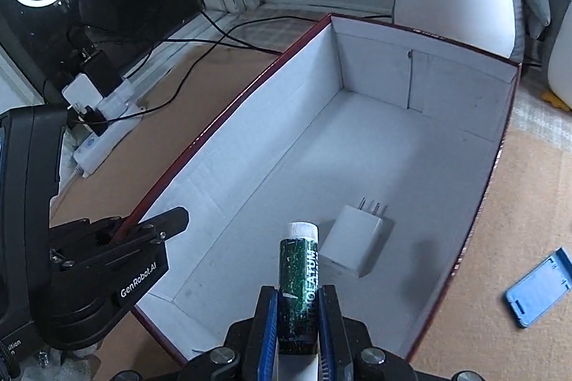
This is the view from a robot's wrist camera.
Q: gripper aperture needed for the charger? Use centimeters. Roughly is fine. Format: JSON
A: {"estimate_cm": 4}
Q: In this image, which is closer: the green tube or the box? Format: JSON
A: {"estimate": "green tube"}
